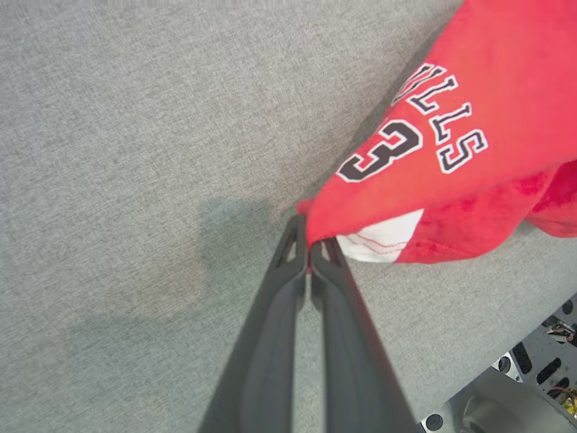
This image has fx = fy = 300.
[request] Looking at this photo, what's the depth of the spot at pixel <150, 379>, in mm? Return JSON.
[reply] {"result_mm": 151}
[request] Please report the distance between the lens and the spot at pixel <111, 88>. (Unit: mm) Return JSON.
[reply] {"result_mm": 139}
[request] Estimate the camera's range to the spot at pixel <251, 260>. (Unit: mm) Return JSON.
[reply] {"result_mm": 156}
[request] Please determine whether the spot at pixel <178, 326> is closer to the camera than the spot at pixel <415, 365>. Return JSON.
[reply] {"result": true}
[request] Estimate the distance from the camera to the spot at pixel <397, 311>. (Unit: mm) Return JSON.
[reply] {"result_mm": 177}
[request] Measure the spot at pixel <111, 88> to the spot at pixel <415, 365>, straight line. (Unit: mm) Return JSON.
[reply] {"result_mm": 231}
